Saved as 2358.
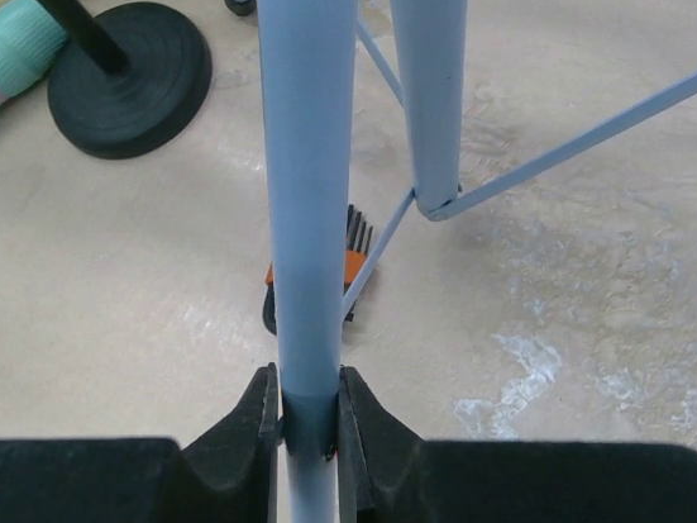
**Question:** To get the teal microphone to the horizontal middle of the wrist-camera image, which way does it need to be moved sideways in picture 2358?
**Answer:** right

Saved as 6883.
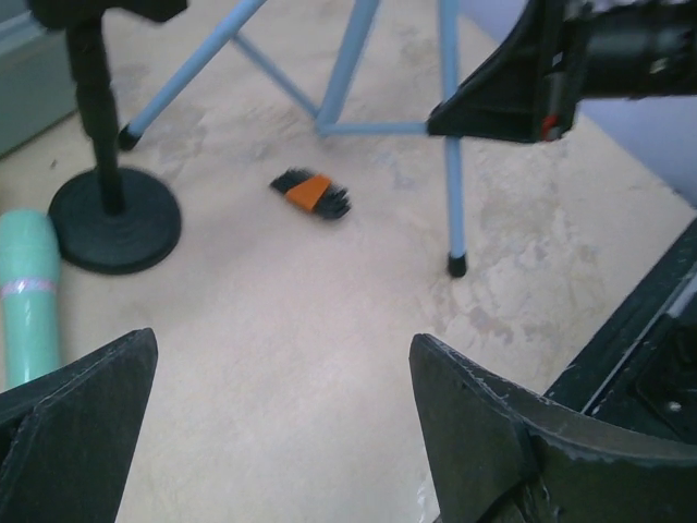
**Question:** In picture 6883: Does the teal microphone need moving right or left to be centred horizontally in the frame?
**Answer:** right

